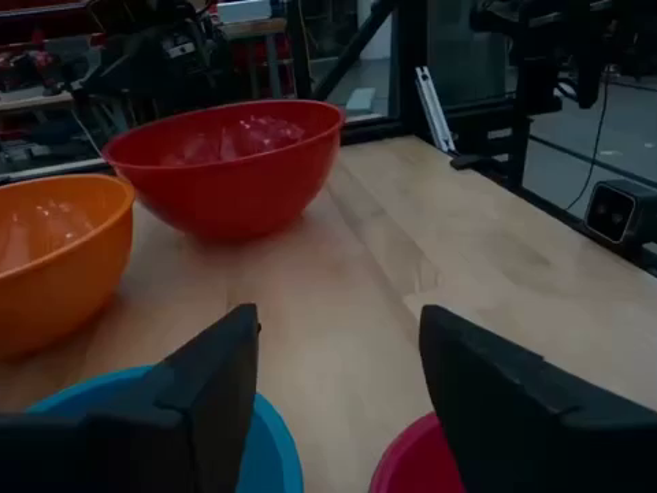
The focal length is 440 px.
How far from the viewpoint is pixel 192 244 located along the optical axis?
19.17 inches

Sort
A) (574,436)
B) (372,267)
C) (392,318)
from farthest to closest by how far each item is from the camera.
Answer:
(372,267), (392,318), (574,436)

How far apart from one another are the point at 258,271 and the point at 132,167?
14.7cm

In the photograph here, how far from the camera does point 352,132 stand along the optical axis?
75.3 cm

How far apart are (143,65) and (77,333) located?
302mm

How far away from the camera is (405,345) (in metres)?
0.317

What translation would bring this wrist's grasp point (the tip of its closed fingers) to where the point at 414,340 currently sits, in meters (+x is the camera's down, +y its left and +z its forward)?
(0.047, -0.056, 0.211)

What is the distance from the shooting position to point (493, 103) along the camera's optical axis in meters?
0.800

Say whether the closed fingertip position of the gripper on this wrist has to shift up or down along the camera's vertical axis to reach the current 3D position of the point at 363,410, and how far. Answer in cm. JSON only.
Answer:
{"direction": "down", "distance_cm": 8.0}

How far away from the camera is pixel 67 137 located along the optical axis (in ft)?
10.381

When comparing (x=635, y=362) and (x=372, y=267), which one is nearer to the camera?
(x=635, y=362)

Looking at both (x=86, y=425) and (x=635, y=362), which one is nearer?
(x=86, y=425)

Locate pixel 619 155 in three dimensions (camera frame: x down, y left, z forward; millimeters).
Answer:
(-551, -1758, 2750)

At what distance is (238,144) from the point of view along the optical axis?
566 mm

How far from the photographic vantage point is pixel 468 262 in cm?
40.4

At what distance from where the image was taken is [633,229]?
37.8cm

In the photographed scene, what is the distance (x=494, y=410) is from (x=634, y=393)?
0.821 ft

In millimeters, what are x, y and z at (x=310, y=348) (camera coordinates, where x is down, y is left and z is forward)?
(74, 14, 323)

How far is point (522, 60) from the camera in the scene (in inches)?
31.26

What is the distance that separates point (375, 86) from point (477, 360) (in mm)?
747

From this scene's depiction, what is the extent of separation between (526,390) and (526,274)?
1.124ft

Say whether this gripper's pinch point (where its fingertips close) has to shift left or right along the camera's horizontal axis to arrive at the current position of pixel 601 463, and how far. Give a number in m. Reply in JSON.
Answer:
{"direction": "right", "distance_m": 0.027}

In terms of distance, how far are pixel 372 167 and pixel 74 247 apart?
440mm

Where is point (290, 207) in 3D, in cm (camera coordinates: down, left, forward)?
(-3.9, 3.9, 44.8)

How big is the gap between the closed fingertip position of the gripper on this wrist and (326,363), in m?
0.208

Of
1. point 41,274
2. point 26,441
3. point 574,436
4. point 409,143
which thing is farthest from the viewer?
point 409,143

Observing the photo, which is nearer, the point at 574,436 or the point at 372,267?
the point at 574,436
